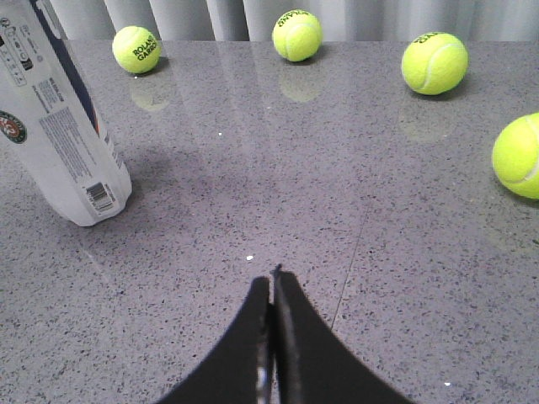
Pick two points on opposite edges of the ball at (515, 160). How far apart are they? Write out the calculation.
Real size ≈ 5.6 cm
Edge pixels: (515, 119), (515, 194)
Size in pixels = 194 - 119 = 75 px
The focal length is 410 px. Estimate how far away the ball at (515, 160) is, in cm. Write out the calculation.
Depth = focal length * real size / size in pixels = 410 * 5.6 / 75 = 30.6 cm
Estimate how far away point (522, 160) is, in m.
0.303
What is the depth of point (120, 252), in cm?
35.1
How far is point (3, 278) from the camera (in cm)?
35.2
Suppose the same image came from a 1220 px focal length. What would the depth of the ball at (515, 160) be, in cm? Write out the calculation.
Depth = focal length * real size / size in pixels = 1220 * 5.6 / 75 = 91.1 cm
